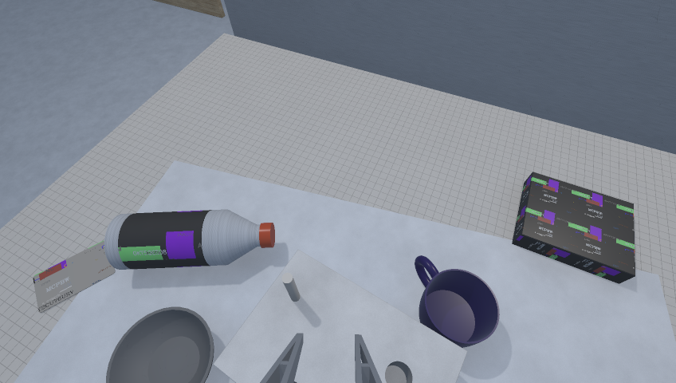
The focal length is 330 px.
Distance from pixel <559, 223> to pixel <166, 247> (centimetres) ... 46.2 centimetres
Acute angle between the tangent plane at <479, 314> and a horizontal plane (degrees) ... 82°
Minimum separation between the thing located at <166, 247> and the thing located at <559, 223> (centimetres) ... 29.9 centimetres
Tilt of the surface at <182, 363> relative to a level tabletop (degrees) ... 0°
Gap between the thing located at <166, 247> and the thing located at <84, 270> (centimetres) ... 2.2 centimetres
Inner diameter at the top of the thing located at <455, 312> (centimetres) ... 6.8 centimetres
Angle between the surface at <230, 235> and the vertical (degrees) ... 52°
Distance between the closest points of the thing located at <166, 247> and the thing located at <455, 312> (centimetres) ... 16.6 centimetres
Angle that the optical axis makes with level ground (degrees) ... 56°
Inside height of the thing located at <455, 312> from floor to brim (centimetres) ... 5.3 centimetres
